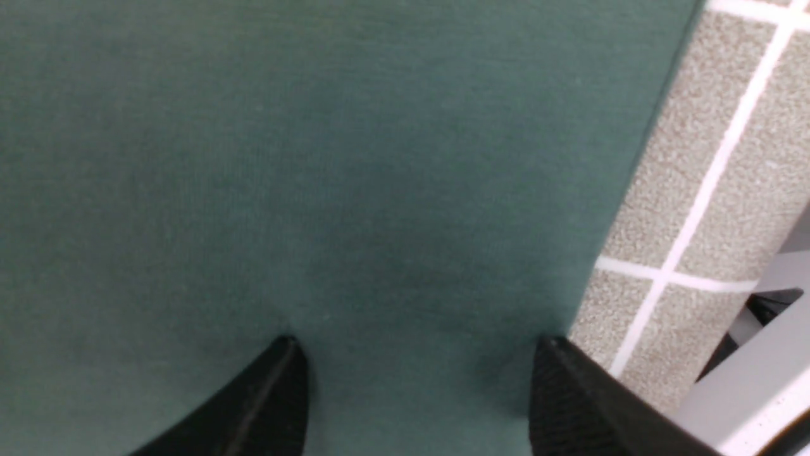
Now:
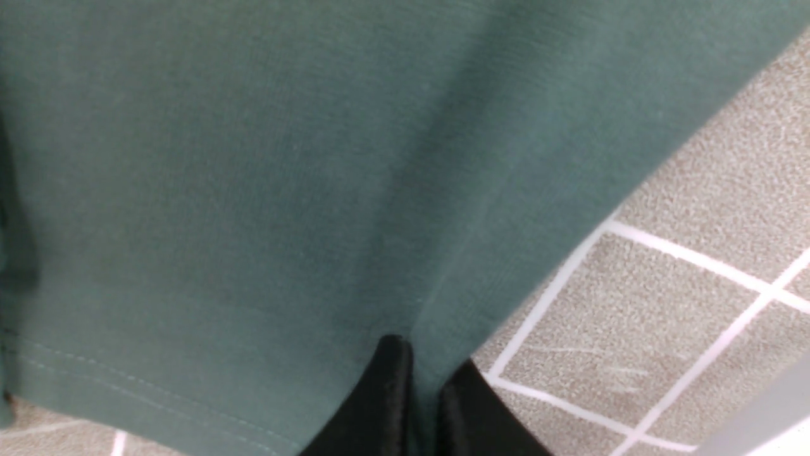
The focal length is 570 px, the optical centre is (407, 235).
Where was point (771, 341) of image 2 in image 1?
[685, 327]
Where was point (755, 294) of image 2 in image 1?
[650, 282]
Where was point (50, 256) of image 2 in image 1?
out of view
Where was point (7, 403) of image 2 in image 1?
out of view
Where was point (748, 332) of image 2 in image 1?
[657, 322]
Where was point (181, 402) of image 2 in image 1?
out of view
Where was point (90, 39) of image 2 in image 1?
out of view
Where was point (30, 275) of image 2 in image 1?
out of view
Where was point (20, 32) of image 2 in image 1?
out of view
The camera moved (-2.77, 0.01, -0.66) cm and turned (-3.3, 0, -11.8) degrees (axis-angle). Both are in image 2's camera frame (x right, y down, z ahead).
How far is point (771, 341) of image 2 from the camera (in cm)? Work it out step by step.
Match in image 1: (685, 327)
Lens distortion: small
Without the rotation = (685, 327) rotated by (3.3, 0, 11.8) degrees = (661, 348)
Disparity in x = 661 − 771 = -110 px
Pixels from centre = 661 − 407 = 254 px
Depth = (focal length × move right − pixels from centre × move ahead) / disparity = (570 × (-2.77) − 254 × (-0.66)) / (-110) = (-1578.9 − (-167.64)) / (-110) = -1411.26 / (-110) = 12.8 cm
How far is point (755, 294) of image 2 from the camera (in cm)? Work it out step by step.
Match in image 1: (650, 282)
Lens distortion: small
Without the rotation = (650, 282) rotated by (3.3, 0, 11.8) degrees = (637, 298)
Disparity in x = 637 − 755 = -118 px
Pixels from centre = 637 − 407 = 230 px
Depth = (focal length × move right − pixels from centre × move ahead) / disparity = (570 × (-2.77) − 230 × (-0.66)) / (-118) = (-1578.9 − (-151.8)) / (-118) = -1427.1 / (-118) = 12.1 cm
